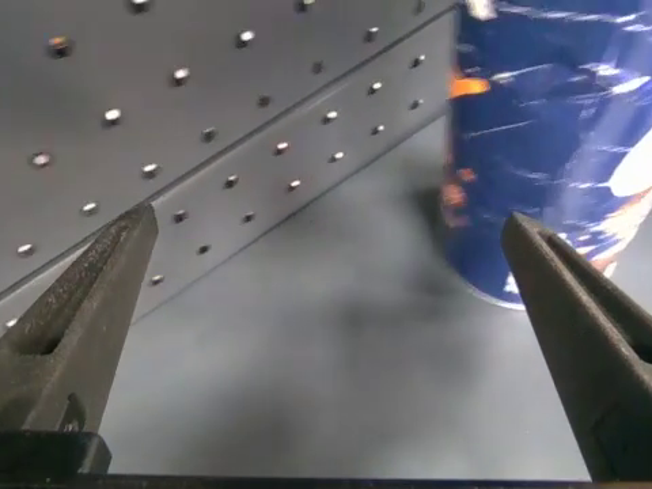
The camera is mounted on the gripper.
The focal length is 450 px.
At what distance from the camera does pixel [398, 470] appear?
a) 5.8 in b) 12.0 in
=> a) 5.8 in
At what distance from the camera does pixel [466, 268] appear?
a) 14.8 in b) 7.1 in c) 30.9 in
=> b) 7.1 in
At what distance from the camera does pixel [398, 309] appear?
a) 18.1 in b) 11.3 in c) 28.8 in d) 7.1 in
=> d) 7.1 in
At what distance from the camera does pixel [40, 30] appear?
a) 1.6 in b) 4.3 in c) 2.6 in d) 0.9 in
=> b) 4.3 in
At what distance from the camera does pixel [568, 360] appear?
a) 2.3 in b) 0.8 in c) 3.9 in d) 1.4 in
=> c) 3.9 in
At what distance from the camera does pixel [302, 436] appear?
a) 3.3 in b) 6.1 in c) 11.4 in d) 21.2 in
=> b) 6.1 in
